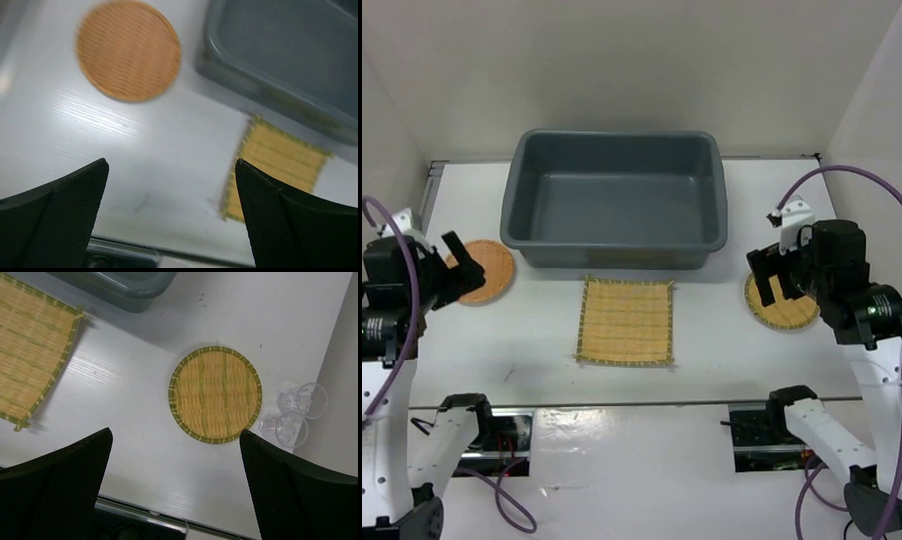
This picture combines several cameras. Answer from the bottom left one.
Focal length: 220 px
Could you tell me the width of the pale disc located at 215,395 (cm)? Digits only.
17.7

